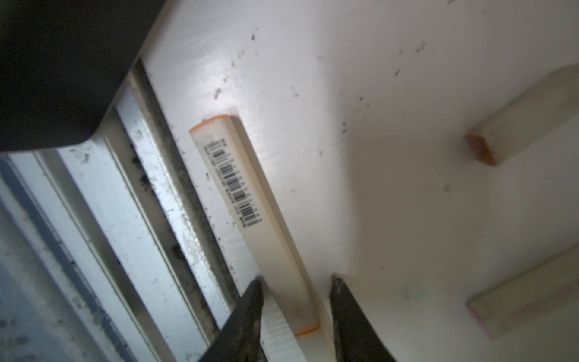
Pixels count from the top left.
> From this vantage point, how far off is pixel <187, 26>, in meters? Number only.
0.070
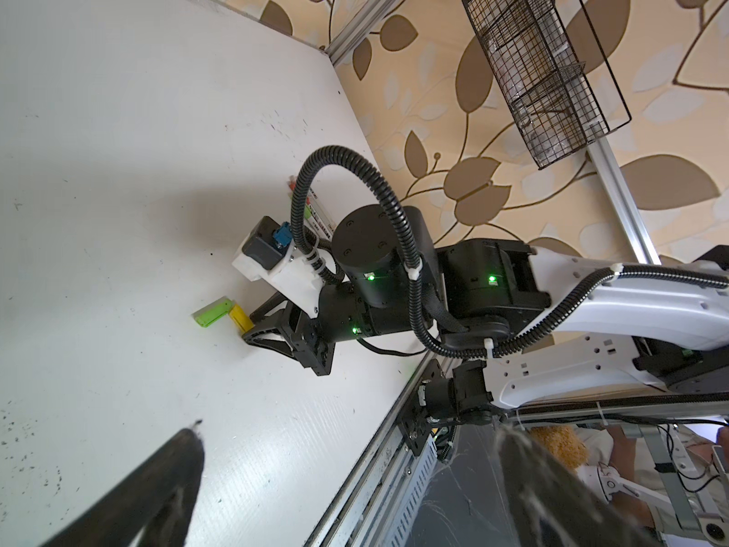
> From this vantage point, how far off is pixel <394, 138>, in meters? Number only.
0.813
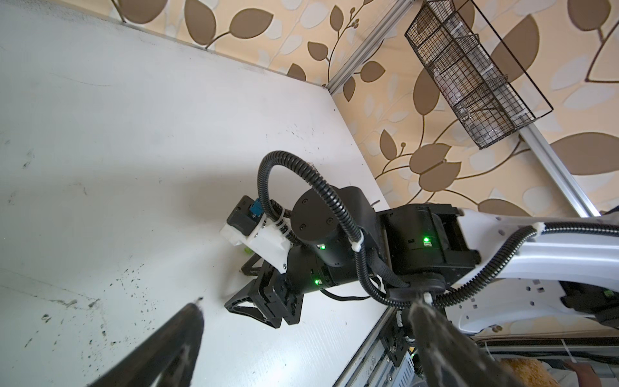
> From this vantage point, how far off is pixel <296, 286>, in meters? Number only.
0.263
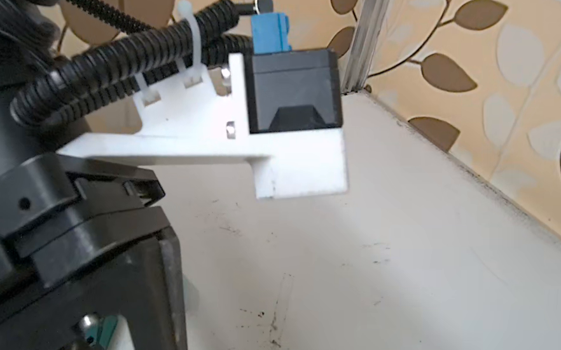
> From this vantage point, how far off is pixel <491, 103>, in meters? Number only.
0.690
